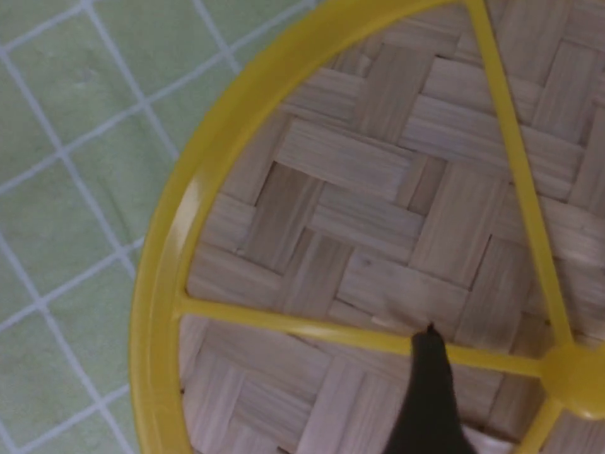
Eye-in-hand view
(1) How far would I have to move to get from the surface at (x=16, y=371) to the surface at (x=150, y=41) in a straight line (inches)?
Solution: 5.9
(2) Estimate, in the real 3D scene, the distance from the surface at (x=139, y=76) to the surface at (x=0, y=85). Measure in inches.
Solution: 2.4
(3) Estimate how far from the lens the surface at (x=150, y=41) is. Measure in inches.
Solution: 9.9
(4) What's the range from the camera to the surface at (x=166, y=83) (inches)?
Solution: 9.8
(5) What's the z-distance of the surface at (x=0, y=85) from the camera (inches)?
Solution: 10.1
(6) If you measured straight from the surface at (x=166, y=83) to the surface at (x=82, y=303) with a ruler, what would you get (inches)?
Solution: 3.9
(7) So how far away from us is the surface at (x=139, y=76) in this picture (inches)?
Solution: 9.9
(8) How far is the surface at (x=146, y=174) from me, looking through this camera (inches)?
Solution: 9.7
